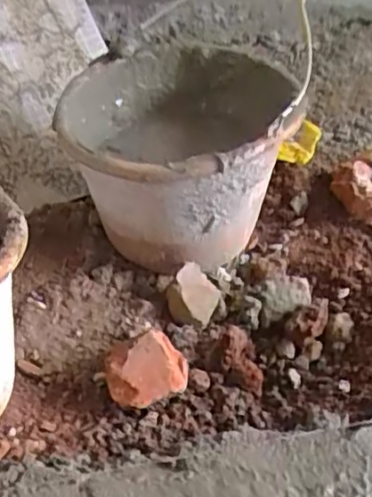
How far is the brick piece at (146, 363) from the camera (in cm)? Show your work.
Edge pixels: (108, 391), (186, 359)
Actual size: about 8.5 cm
Apparent size = sqrt((186 - 108)^2 + (391 - 359)^2) = 84 px
Focal length: about 640 px
Distance from the camera = focal length * actual size / apparent size = 640 * 8.5 / 84 = 64.8 cm
